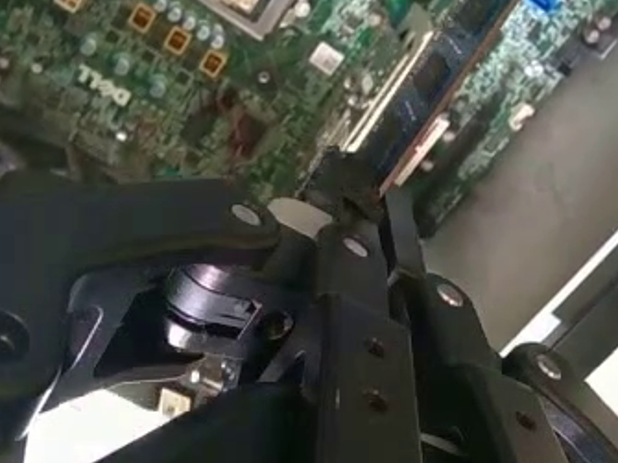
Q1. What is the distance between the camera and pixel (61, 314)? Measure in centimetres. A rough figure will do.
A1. Approximately 8cm.

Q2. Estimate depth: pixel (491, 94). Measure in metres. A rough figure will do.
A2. Somewhere near 0.35m.

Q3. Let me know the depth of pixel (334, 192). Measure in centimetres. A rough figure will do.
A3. It's roughly 15cm from the lens.

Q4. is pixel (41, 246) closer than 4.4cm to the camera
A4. nope

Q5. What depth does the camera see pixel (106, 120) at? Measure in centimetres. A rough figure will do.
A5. Looks like 36cm.

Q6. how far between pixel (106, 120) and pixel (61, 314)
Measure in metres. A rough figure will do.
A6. It's about 0.30m.

